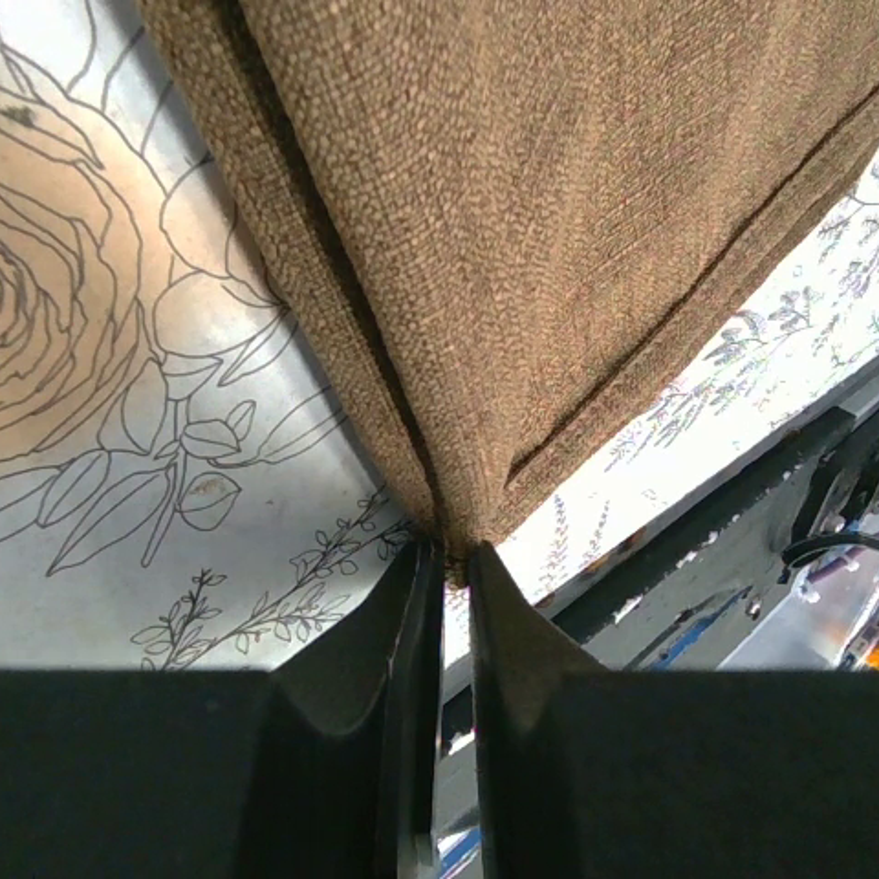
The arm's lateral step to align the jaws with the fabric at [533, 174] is 1.3 cm right.
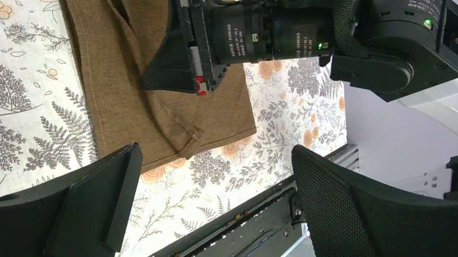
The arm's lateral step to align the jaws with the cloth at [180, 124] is 5.2 cm left.
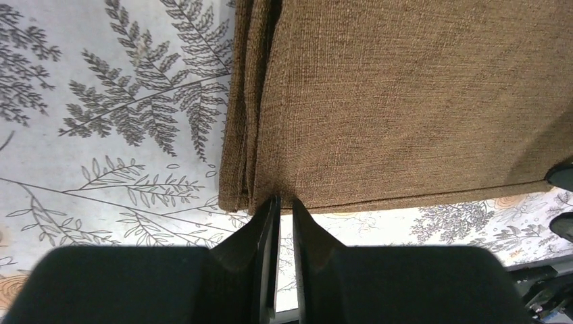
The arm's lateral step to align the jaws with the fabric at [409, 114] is 6.1 cm right.
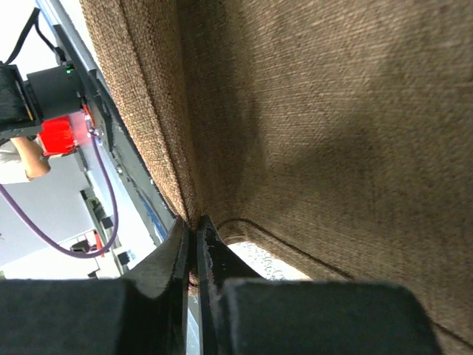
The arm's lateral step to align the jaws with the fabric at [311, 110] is 3.9 cm right.
